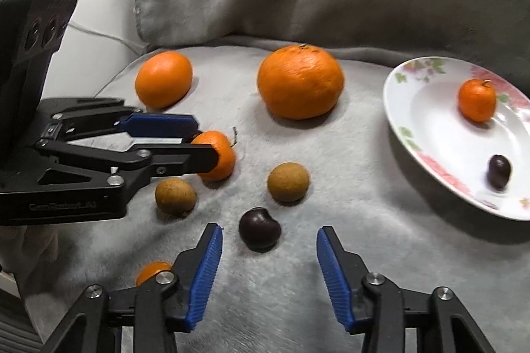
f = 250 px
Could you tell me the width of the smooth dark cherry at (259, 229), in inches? My estimate is 1.0 in.
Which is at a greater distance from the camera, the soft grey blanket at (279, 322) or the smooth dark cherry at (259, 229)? The smooth dark cherry is the farther one.
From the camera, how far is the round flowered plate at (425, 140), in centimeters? That's 15.3 cm.
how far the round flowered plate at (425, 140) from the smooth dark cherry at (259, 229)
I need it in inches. Just about 5.2 in.
